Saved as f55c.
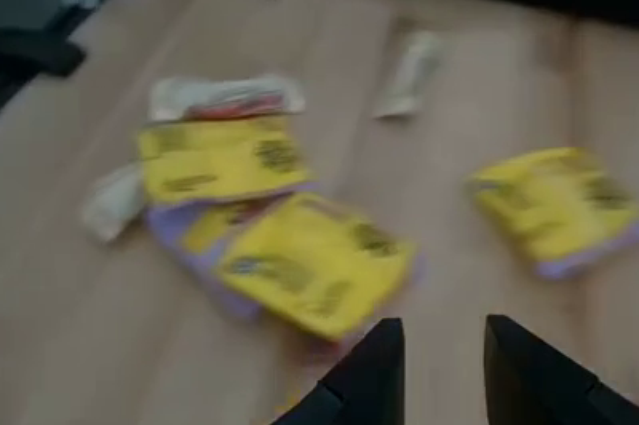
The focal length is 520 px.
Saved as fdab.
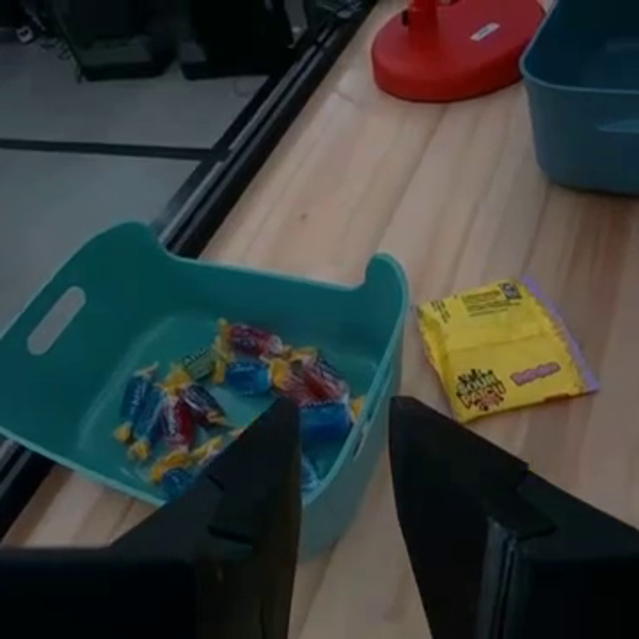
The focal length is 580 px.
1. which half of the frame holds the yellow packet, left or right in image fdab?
right
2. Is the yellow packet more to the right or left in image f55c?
left
